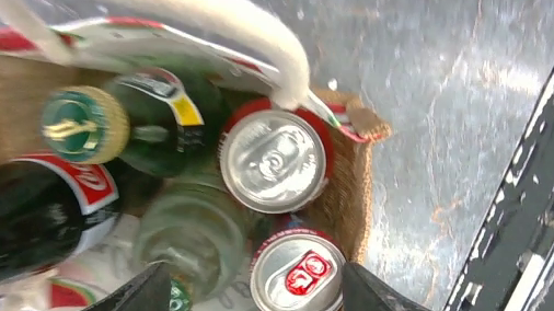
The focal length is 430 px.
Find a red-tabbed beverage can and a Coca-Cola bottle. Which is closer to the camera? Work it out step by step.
Red-tabbed beverage can: pixel (296, 263), depth ~ 21.3 cm
Coca-Cola bottle: pixel (38, 208), depth ~ 17.9 cm
Compare the depths: 17.9 < 21.3
Closer: Coca-Cola bottle
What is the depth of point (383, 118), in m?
0.323
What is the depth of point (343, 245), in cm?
21.7
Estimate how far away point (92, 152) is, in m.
0.151
